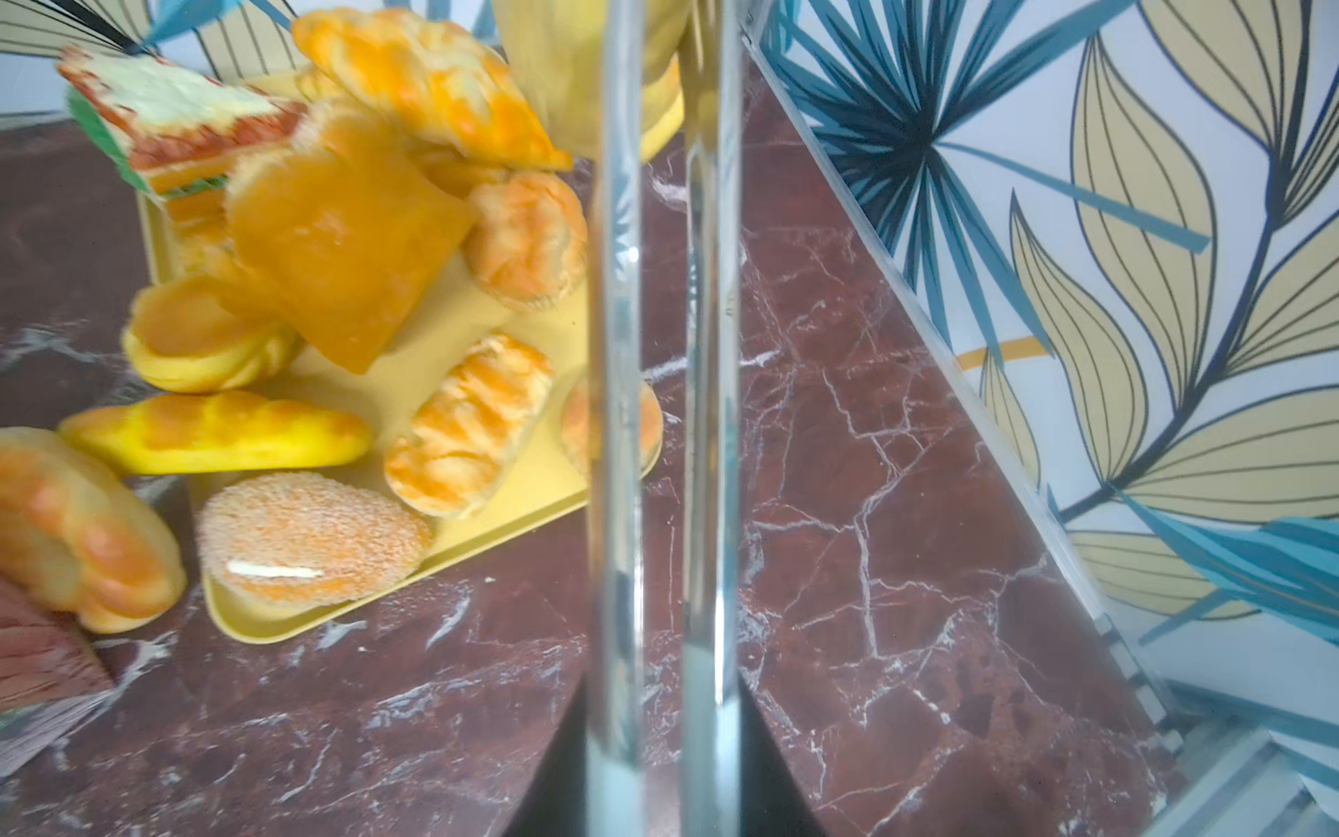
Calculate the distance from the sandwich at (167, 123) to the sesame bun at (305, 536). 0.247 meters.
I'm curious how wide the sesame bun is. 0.067 meters.
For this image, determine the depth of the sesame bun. 0.234 meters.
